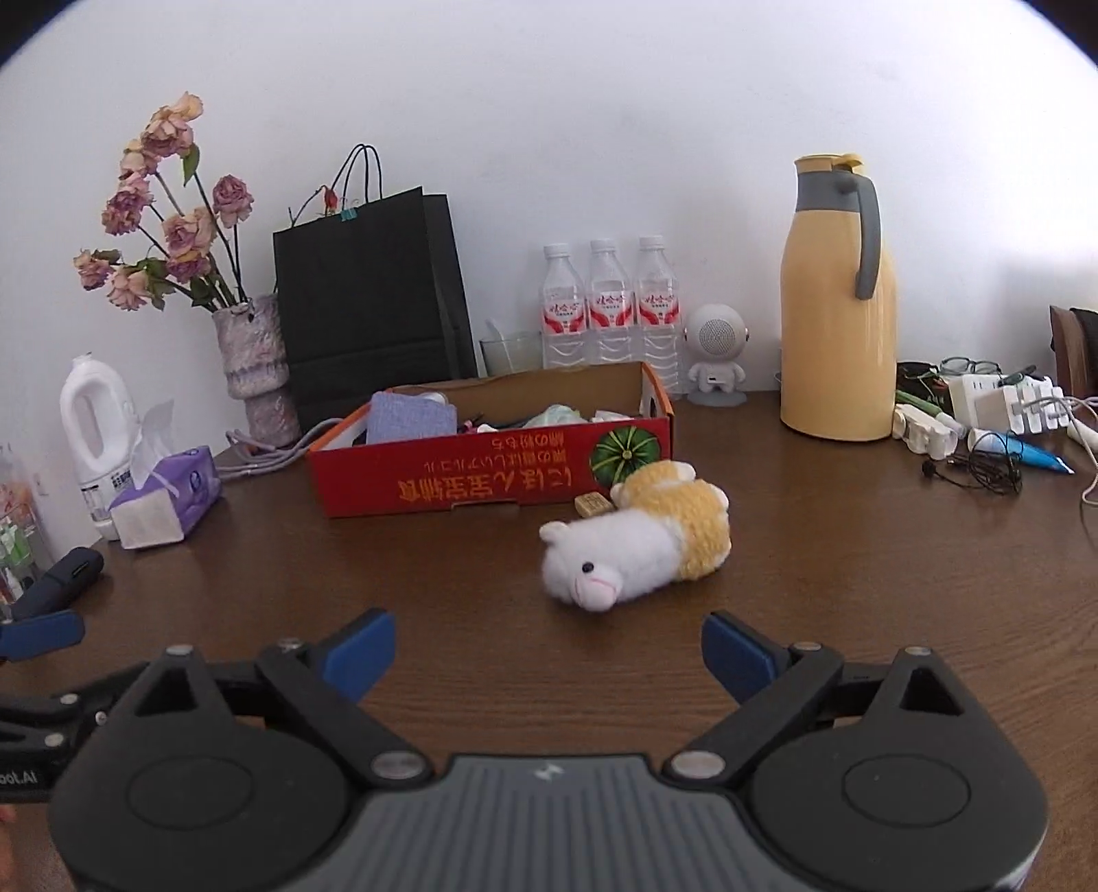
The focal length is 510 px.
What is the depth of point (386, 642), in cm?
12.2
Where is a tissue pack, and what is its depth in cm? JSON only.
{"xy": [158, 512], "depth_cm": 43.8}
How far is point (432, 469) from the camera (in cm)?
43.3
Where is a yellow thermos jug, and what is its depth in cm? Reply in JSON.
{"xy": [836, 267], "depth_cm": 42.1}
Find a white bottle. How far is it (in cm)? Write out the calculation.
Position in the image: (611, 311)
Edge pixels: (587, 302), (634, 298)
Size in the image = √((634 - 587)² + (302 - 298)²) = 47 px
True size ≈ 6.1 cm
Distance = focal length × true size / size in the image = 510 × 6.1 / 47 = 66.2 cm
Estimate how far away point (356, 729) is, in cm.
6.2
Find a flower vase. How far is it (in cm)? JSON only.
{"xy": [249, 335], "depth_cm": 64.2}
